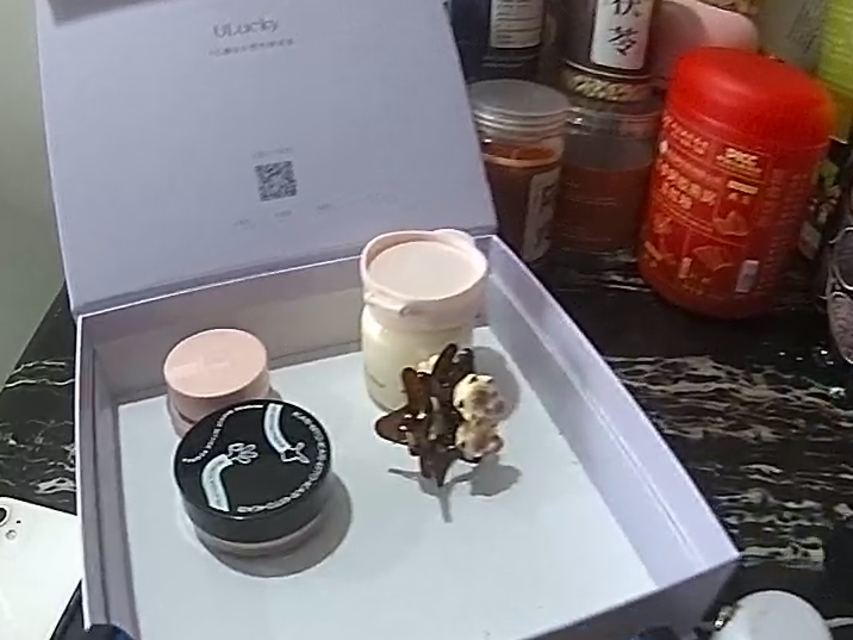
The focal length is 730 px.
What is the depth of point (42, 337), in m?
0.42
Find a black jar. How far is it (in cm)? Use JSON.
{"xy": [260, 480], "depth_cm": 29.4}
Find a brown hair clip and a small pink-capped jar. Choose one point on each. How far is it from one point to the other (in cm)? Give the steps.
Brown hair clip: pixel (443, 422), depth ≈ 31.4 cm
Small pink-capped jar: pixel (217, 377), depth ≈ 33.6 cm
Gap across the image ≈ 10.6 cm
Depth gap = 33.6 − 31.4 = 2.2 cm
Total distance = √(gap across the image² + depth gap²) = √(10.6² + 2.2²) = 10.8 cm
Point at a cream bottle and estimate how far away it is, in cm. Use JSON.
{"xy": [416, 321], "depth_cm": 32.2}
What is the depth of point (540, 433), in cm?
35.6
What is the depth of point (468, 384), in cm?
30.4
